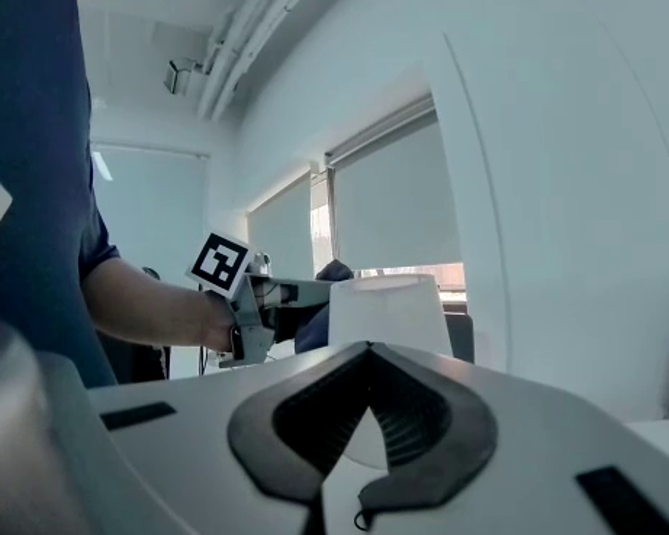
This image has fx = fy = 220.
Query: How far does the surface at (x=269, y=310) lie from the point of view of this shot, in centimetres?
Result: About 27.8 centimeters.
Query: Is the surface at (x=430, y=51) less than 30 centimeters away from where the picture was taken? Reply YES or NO.
Result: NO.
Query: Estimate how far from the lens the surface at (x=212, y=161) is. Answer in centimetres.
Result: About 206.2 centimeters.
Query: In the actual world, the surface at (x=454, y=231) is how far from the surface at (x=504, y=138), in centimetres?
Result: About 35.4 centimeters.
Query: From the camera, how far is the surface at (x=504, y=138), in centimetres?
Result: About 36.4 centimeters.
Query: Not the pixel distance, the real one: how far is the surface at (x=430, y=202) from the surface at (x=212, y=161), in centimetres?
Result: About 228.5 centimeters.
Query: In this picture, how far from the camera is the surface at (x=230, y=283), in centimetres?
Result: About 24.2 centimeters.
Query: How far is the surface at (x=454, y=231) from where the picture was taken, in centimetres?
Result: About 66.6 centimeters.
